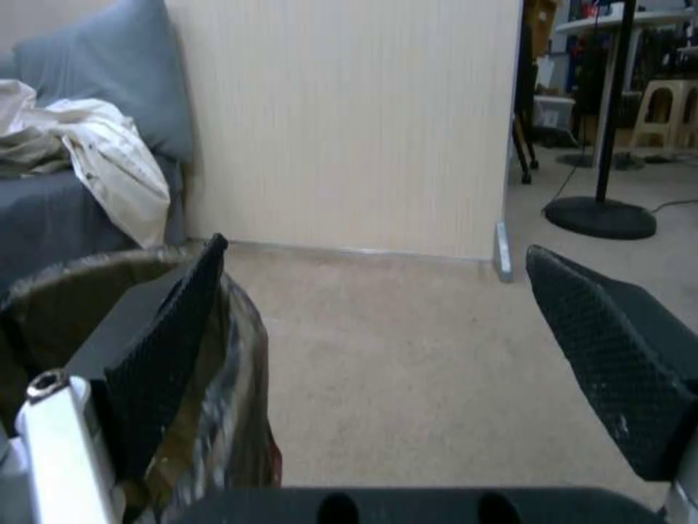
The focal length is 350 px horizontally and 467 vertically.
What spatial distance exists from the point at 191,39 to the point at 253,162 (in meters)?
0.38

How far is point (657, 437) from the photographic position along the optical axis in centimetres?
7.5

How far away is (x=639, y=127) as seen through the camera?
301.7cm

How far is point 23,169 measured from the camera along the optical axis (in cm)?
99.1

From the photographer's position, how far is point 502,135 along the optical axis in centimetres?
112.0

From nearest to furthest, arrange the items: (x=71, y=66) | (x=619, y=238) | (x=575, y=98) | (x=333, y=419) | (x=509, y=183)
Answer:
(x=333, y=419) → (x=71, y=66) → (x=619, y=238) → (x=509, y=183) → (x=575, y=98)

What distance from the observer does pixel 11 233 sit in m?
0.81

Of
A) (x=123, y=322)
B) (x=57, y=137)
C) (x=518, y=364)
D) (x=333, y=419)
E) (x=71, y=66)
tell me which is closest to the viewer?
(x=123, y=322)

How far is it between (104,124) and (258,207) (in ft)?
1.72

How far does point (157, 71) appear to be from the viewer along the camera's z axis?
1.18 metres

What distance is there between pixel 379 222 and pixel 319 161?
269mm

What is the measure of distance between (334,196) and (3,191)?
2.961ft

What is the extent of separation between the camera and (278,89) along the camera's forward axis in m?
1.22

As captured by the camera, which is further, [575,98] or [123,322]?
[575,98]

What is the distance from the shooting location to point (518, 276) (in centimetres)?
113.7

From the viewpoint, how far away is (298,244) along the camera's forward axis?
136.8 centimetres

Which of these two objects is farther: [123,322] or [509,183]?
[509,183]

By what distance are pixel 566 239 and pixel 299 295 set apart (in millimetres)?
1064

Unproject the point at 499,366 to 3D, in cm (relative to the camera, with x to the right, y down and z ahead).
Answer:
(33.5, 16.8, 78.8)

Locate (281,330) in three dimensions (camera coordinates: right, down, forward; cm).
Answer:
(-17.8, 12.6, 92.6)

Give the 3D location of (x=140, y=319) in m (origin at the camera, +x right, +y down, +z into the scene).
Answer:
(-0.052, 0.010, 0.087)

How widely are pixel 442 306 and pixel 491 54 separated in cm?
60.0

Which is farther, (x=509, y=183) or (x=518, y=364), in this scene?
(x=509, y=183)
